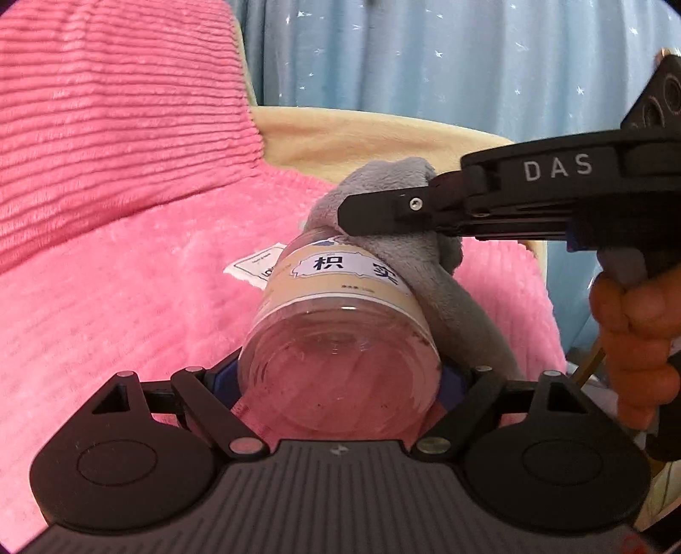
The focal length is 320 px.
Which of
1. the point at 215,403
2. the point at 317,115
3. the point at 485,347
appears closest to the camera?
the point at 215,403

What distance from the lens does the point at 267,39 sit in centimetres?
59.2

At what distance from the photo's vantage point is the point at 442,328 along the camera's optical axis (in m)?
0.124

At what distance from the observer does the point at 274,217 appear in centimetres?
38.8

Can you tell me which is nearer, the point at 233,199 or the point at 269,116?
the point at 233,199

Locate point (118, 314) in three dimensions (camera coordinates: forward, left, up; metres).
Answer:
(0.190, 0.164, -0.027)

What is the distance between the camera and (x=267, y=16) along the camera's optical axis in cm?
56.0

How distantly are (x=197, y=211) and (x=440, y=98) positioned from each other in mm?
553

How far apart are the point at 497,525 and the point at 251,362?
0.303 ft

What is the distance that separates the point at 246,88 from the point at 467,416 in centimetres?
76.1

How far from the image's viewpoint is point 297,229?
1.190 ft

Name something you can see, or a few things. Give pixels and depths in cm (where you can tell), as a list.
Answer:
- grey fleece cloth (409, 252): 12.6 cm
- pink fleece blanket (111, 307): 19.5 cm
- clear plastic jar (341, 354)

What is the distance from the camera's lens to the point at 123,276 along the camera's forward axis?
0.233 m

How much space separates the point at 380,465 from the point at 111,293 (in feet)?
0.820

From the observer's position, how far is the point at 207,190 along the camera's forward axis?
486 mm

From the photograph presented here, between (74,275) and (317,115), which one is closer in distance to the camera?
(74,275)

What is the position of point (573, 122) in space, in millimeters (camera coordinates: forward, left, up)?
(493, -508, 341)

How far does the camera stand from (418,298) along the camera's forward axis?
12.4 centimetres
